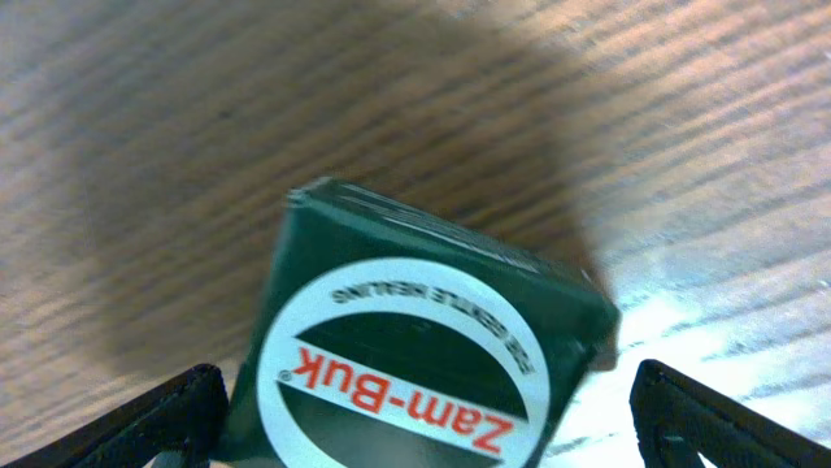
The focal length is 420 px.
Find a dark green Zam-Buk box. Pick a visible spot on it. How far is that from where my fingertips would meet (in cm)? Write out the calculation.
Where the fingertips would meet: at (415, 384), depth: about 9.5 cm
Dark green Zam-Buk box: at (429, 337), depth: about 7.6 cm
Ahead = object depth - fingertip depth = 7.6 - 9.5 = -1.9 cm
Right of the fingertips: about 0.3 cm
Down from the fingertips: about -1.5 cm
Distance = sqrt(ahead^2 + right^2 + down^2) = sqrt((-1.9)^2 + 0.3^2 + (-1.5)^2) = 2.4 cm
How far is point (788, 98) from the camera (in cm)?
9.1
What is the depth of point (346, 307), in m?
0.076
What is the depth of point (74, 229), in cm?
10.7
